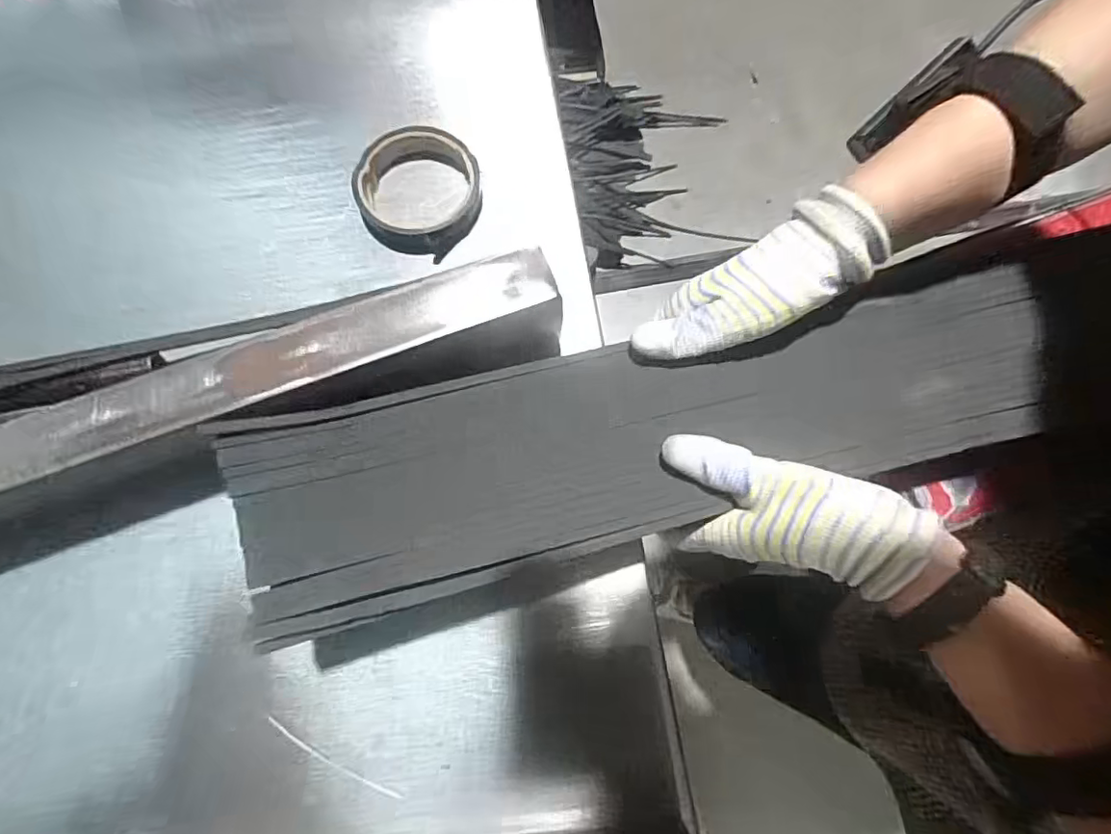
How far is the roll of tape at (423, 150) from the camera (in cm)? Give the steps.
Edge pixels: (435, 127), (435, 263)
Actual span ≈ 10.0 cm
Span in pixels = 263 − 127 = 136 px
Focal length ≈ 550 px
Distance from the camera = focal length × actual span / span in pixels = 550 × 10.0 / 136 = 40.4 cm
